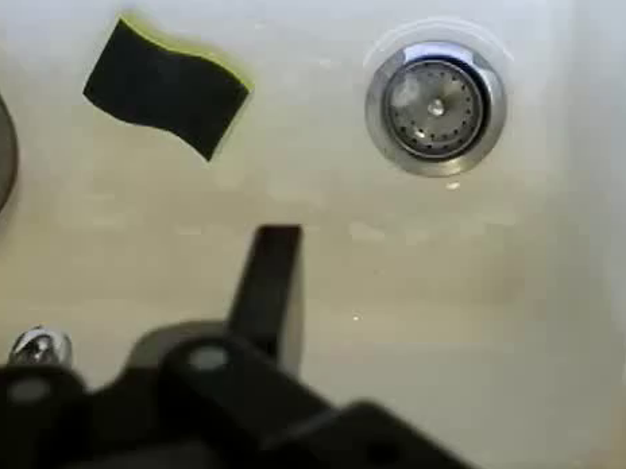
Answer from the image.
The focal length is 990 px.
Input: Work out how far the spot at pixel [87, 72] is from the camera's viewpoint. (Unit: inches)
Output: 31.6 in
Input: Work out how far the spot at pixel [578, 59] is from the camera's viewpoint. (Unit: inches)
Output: 29.0 in
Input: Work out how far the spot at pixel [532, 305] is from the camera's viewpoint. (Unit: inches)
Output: 32.4 in
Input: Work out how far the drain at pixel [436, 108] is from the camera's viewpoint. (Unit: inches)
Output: 30.9 in
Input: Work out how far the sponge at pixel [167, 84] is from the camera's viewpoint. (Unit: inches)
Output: 31.2 in
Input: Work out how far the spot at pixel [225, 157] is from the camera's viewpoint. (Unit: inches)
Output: 32.1 in
